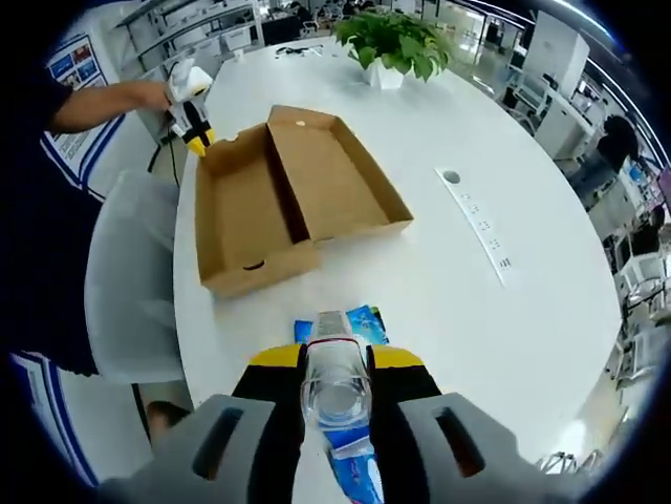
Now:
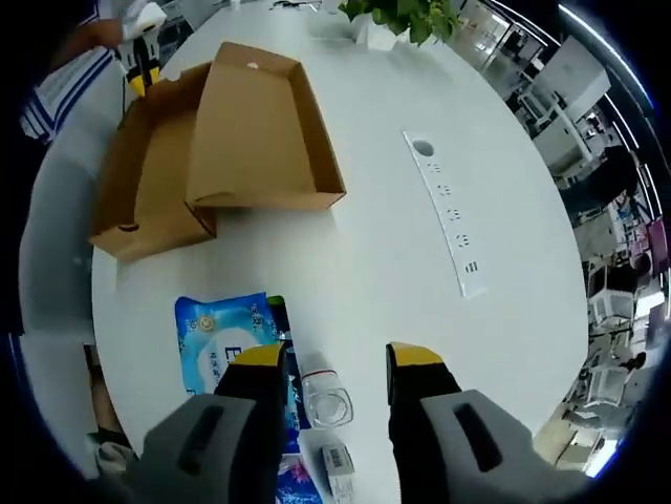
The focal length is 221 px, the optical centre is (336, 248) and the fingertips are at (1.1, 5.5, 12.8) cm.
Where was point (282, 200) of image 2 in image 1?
[369, 231]
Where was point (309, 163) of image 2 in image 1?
[376, 199]
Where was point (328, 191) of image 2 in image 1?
[399, 220]
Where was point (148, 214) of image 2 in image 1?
[267, 254]
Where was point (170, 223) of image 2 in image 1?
[291, 259]
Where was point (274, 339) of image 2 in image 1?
[383, 337]
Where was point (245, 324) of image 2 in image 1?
[359, 330]
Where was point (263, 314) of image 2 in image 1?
[372, 320]
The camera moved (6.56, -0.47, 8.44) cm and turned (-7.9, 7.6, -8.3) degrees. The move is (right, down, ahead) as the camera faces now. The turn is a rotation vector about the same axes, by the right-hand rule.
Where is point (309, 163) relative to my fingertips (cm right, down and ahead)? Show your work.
Match in image 1: (376, 199)
Lens distortion: too large to triangulate
Depth ~ 26.5 cm
Right of the camera ~ -3.4 cm
Down from the camera ~ -10.8 cm
From the fingertips = (right, down, depth) - fingertips = (-3.4, -10.8, 26.5) - (1.1, 5.5, 12.8) = (-4.5, -16.3, 13.7) cm
Between the fingers? no
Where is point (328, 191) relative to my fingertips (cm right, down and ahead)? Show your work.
Match in image 1: (399, 220)
Lens distortion: small
Corrected for the turn = (399, 220) rotated by (7.9, -7.6, 8.3) degrees = (375, 197)
Parallax in x = 375 - 328 = 47 px
Pixels from centre = 375 - 336 = 39 px
Depth = (focal length * move right - pixels from centre * move ahead) / parallax = (221 * 6.56 - 39 * 8.44) / 47 = (1449.76 - 329.16) / 47 = 1120.6 / 47 = 23.8 cm
Right of the camera = (x - centre x) * depth / focal length = (328 - 336) * 23.8 / 221 = -0.9 cm
Down from the camera = (y - centre y) * depth / focal length = (191 - 248) * 23.8 / 221 = -6.1 cm
From the fingertips = (right, down, depth) - fingertips = (-0.9, -6.1, 23.8) - (1.1, 5.5, 12.8) = (-2.0, -11.6, 11.0) cm
Between the fingers? no
